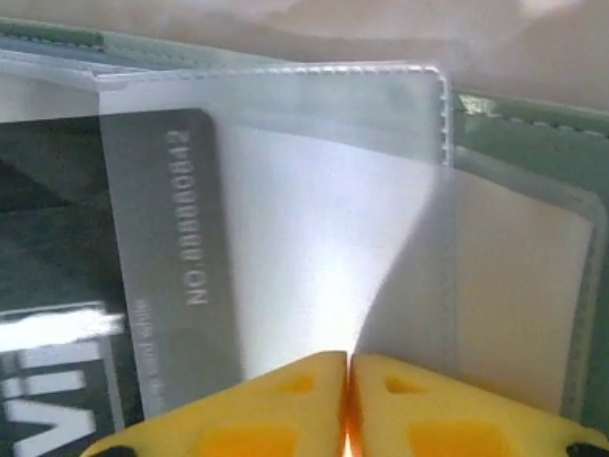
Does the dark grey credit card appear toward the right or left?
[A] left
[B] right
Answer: A
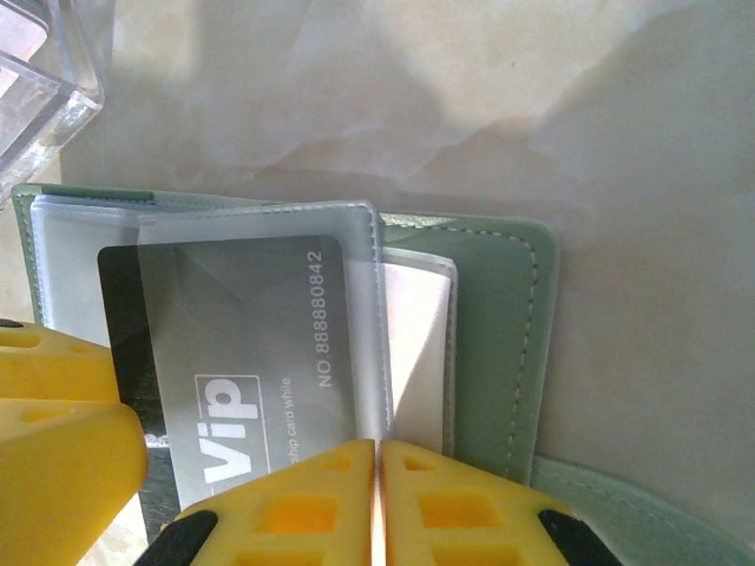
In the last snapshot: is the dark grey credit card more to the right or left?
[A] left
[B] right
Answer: A
